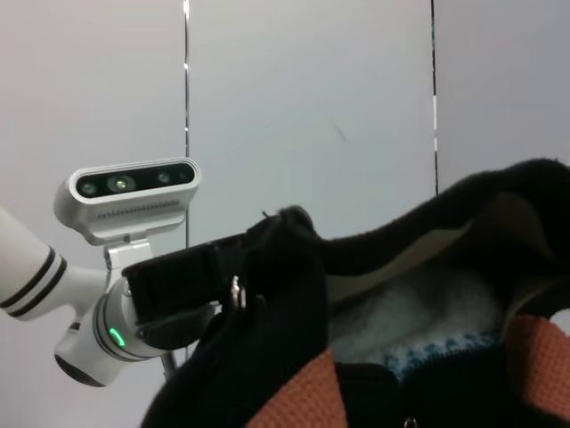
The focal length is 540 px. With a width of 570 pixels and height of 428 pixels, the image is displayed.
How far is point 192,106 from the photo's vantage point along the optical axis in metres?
0.770

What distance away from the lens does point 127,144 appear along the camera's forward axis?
745 millimetres

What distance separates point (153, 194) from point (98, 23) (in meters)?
0.470

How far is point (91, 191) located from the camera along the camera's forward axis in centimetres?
35.8

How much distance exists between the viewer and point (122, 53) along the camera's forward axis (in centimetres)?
75.0

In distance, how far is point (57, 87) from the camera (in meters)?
0.727

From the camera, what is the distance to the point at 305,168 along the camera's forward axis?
80.8cm

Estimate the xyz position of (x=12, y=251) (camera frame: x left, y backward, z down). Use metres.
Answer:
(0.200, -0.391, 0.026)

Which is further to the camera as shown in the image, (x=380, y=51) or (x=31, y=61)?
(x=380, y=51)

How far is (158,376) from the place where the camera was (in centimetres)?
74.7

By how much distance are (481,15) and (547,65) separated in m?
0.155

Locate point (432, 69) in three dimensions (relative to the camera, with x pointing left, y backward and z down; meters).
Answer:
(-0.226, -0.868, -0.233)

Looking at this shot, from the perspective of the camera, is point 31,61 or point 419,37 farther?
point 419,37

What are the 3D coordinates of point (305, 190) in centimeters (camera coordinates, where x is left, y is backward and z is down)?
(-2.1, -80.6, -3.8)

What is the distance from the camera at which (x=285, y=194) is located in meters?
0.798

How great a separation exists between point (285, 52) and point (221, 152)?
0.600 feet

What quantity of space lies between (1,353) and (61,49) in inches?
15.98

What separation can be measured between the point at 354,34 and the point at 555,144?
1.144 ft

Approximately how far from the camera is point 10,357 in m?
0.699

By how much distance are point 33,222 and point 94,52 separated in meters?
0.243

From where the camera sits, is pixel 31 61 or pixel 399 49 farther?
pixel 399 49
